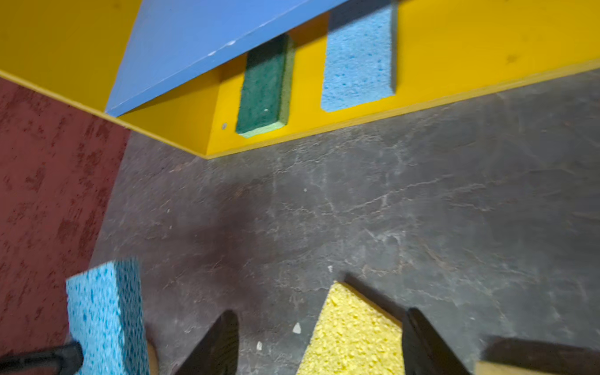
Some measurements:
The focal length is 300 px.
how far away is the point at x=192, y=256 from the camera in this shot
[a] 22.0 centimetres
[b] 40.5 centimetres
b
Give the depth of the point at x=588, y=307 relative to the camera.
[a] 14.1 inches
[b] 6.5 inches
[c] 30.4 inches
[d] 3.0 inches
b
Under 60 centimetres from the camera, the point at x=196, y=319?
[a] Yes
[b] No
a
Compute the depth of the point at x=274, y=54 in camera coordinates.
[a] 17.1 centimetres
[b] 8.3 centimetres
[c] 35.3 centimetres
c
